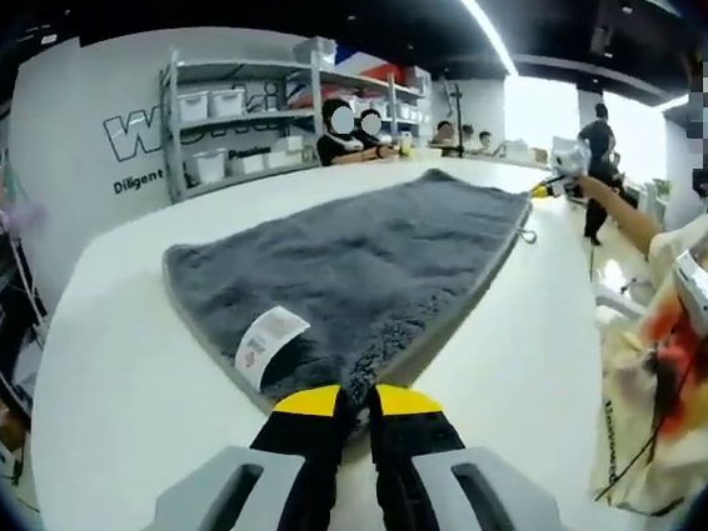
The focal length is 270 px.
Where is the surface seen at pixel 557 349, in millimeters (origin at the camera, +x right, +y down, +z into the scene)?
(141, 57, 137)

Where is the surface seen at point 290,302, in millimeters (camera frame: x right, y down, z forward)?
(-47, 28, 192)

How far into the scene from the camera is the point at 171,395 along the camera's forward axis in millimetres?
121

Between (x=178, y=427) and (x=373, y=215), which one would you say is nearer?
(x=178, y=427)

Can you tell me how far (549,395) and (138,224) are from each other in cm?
98.7

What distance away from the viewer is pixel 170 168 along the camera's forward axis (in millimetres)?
1982

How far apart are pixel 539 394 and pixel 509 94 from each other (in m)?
6.635

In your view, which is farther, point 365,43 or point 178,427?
point 365,43

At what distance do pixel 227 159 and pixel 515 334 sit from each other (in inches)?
118.29

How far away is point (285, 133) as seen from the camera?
2.943m

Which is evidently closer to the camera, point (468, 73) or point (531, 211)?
point (531, 211)

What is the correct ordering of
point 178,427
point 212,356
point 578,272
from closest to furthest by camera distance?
point 178,427
point 212,356
point 578,272

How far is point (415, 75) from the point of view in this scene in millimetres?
4107

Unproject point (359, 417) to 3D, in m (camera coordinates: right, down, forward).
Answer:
(0.002, 0.068, 0.105)

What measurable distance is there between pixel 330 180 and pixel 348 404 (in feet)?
2.696

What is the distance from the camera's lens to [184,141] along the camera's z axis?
203.0cm

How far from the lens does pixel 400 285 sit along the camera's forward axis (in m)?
0.208

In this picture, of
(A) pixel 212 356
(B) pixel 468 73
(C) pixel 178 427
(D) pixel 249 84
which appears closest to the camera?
(C) pixel 178 427

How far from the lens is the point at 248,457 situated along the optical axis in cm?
6.2

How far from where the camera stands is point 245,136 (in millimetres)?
2562

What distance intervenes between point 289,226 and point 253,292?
163 millimetres

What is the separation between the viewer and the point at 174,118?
141.1cm

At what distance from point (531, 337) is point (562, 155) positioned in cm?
60.1
